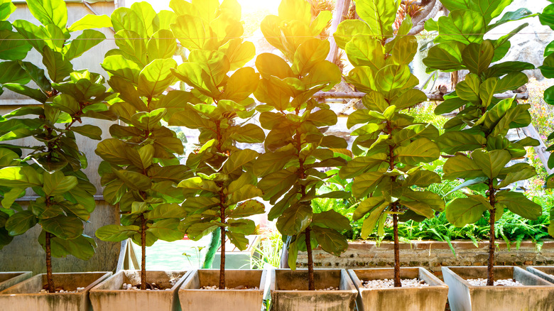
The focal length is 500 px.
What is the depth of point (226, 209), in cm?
209.2
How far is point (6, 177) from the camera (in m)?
2.001
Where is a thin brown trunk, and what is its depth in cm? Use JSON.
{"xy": [492, 236], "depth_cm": 211.1}
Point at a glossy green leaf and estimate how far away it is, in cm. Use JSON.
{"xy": [91, 23], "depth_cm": 224.0}
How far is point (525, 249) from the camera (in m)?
2.954
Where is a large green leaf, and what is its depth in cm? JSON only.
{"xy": [462, 27], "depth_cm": 208.1}
